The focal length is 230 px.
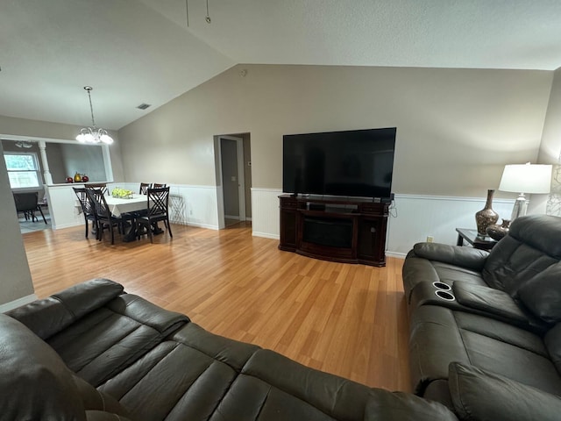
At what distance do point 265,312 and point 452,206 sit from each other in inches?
116

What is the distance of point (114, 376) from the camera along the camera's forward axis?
105 cm

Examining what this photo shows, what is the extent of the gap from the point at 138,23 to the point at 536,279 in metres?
4.76

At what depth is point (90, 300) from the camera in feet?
4.65

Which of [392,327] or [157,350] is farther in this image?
[392,327]

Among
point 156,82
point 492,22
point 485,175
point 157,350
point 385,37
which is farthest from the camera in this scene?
point 156,82

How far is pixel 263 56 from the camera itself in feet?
12.0

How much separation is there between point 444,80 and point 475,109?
0.54 m

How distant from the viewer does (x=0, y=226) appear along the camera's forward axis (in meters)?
2.28

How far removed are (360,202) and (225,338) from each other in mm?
2703

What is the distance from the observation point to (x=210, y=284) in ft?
9.29

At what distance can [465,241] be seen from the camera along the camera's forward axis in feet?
10.8

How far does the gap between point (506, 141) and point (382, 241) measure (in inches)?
77.2

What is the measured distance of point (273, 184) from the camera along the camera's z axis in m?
4.45

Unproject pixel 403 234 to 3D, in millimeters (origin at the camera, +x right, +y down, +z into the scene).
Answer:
(1898, 371, 3582)

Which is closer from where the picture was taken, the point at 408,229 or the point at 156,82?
the point at 408,229

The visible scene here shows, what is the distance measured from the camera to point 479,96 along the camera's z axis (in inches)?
116

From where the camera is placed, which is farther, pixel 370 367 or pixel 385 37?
pixel 385 37

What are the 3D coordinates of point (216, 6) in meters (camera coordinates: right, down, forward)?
(-0.71, -2.24, 2.56)

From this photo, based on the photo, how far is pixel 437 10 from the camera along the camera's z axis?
6.53ft

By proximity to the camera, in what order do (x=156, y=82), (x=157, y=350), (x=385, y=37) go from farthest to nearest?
(x=156, y=82)
(x=385, y=37)
(x=157, y=350)

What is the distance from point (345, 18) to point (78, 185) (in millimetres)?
6679

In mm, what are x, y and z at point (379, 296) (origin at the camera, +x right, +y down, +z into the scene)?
(1084, 949, 2555)
